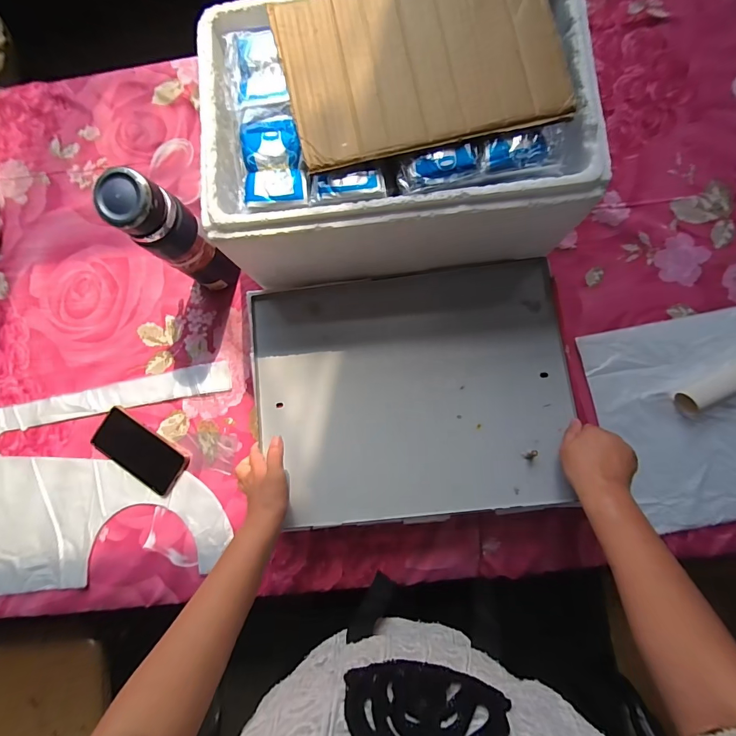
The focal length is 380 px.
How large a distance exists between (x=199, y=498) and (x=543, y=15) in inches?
30.05

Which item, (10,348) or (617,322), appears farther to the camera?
(10,348)

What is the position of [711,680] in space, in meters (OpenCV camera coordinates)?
(0.257, 0.234, 0.286)

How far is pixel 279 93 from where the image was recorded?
392 mm

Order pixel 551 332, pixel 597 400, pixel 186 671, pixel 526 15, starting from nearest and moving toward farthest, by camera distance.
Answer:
1. pixel 186 671
2. pixel 526 15
3. pixel 551 332
4. pixel 597 400

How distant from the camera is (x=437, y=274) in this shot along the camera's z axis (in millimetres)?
534

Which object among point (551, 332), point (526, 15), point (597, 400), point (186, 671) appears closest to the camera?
point (186, 671)

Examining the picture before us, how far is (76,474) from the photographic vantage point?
639 millimetres

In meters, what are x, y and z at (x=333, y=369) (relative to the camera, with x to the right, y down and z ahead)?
(-0.049, 0.003, 0.546)

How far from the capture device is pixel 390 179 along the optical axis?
0.406 metres

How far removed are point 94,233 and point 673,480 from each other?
1014mm

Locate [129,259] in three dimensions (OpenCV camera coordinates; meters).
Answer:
(-0.415, -0.187, 0.662)

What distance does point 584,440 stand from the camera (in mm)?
457

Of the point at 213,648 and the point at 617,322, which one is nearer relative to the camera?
the point at 213,648

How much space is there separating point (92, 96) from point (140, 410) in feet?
1.853

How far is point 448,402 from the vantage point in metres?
0.526

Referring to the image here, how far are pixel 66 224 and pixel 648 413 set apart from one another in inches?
39.78

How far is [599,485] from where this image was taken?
41.8 cm

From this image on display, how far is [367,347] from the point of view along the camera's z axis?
1.791ft

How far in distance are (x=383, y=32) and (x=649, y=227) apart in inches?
19.28

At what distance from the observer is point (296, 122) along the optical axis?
1.268 ft

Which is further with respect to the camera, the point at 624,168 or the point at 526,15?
the point at 624,168

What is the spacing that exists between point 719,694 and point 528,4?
616 millimetres
